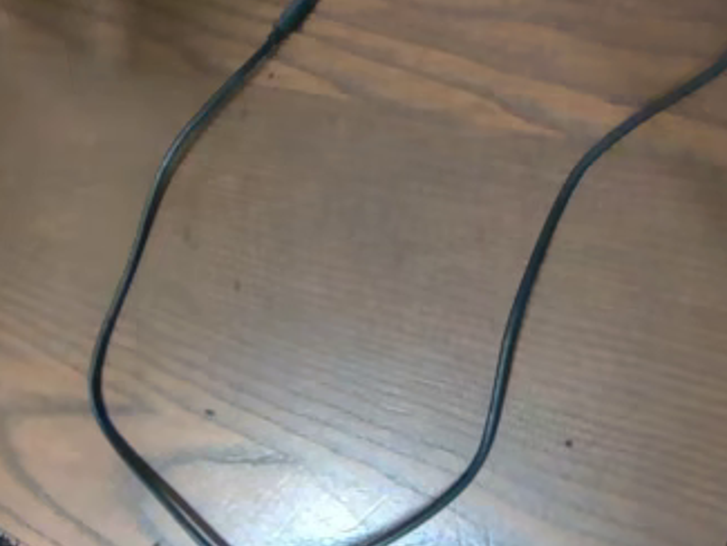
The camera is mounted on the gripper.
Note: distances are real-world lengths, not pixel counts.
1. I want to know how far point (381, 406) is from point (291, 88).
0.168 m
2. how far apart point (526, 437) and point (334, 401)
0.091 m
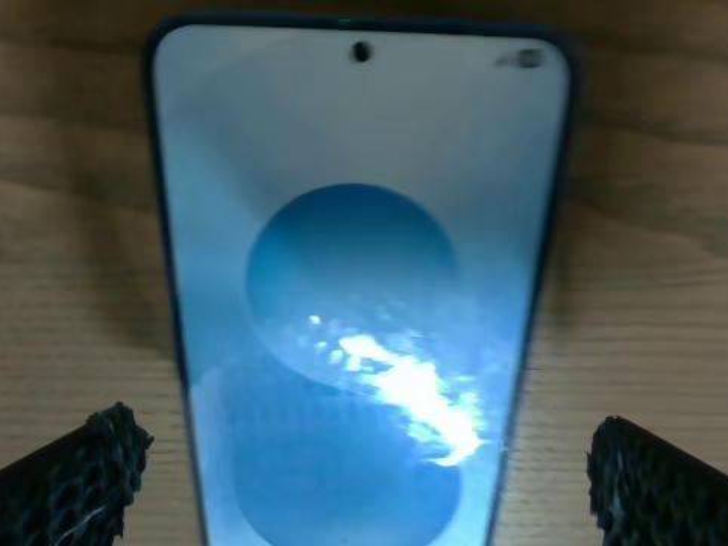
3. I want to know how far point (517, 478) is from point (52, 222).
0.126 m
4. how far apart point (240, 483) and point (463, 489)
0.055 m
